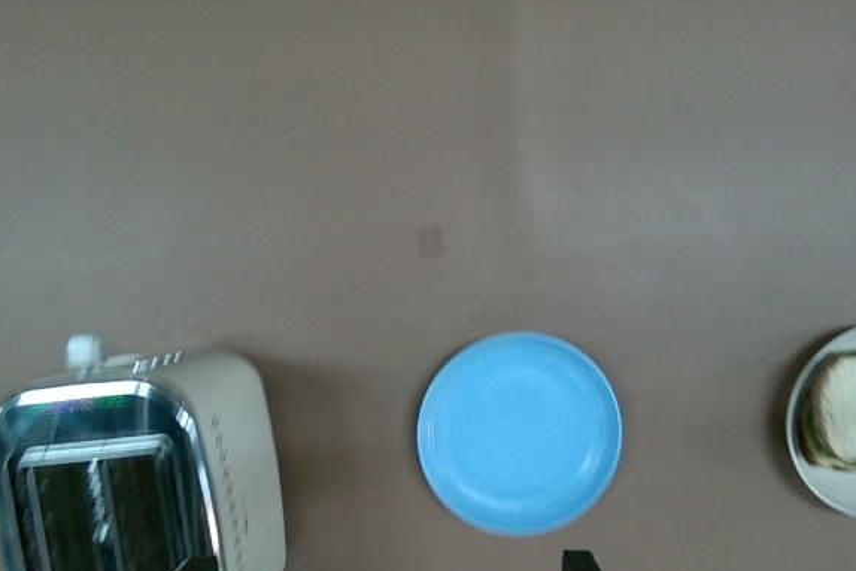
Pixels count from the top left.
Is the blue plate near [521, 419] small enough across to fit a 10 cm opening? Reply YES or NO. NO
